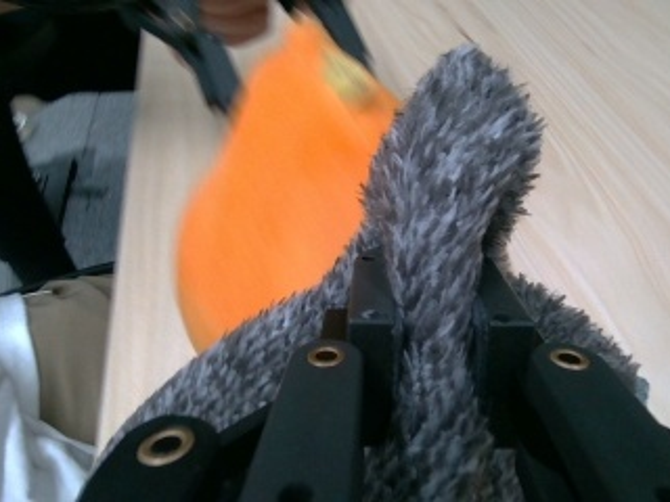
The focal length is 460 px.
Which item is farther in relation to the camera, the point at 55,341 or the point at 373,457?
the point at 55,341

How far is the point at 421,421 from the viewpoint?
0.230 ft

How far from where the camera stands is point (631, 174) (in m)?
0.25

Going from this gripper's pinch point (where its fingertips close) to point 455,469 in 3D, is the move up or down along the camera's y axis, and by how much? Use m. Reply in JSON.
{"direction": "down", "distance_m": 0.026}

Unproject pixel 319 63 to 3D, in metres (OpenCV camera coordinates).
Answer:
(-0.005, -0.059, 0.145)

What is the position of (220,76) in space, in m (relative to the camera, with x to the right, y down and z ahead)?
(-0.039, -0.061, 0.162)

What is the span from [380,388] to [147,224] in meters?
0.23

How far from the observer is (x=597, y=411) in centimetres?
5.4

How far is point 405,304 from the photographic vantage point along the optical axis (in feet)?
0.26

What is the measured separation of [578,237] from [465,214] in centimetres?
17.9

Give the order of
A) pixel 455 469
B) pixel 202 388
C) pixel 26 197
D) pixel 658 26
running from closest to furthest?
1. pixel 455 469
2. pixel 202 388
3. pixel 658 26
4. pixel 26 197

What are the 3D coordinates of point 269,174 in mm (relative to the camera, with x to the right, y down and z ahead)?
(-20, -24, 146)

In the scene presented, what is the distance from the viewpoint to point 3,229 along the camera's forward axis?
0.46 meters

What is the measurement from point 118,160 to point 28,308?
1180mm

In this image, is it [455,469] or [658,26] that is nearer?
[455,469]

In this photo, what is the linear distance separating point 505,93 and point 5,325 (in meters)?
0.36

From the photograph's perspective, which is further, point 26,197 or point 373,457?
point 26,197

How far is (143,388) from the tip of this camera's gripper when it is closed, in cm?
15.1

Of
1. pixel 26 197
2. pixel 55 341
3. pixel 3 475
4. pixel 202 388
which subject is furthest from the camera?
pixel 26 197

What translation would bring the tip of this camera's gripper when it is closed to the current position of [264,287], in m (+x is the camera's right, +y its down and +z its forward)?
(-0.037, 0.003, 0.014)

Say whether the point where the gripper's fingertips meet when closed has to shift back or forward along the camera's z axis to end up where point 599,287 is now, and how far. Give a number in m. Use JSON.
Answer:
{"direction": "forward", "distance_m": 0.096}

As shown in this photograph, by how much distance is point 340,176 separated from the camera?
0.445 feet

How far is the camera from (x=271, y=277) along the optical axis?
0.12 meters

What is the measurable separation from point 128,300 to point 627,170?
0.28 metres

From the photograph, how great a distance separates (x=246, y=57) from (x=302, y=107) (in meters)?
0.27

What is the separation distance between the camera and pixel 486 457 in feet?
0.23

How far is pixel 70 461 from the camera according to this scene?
0.27m
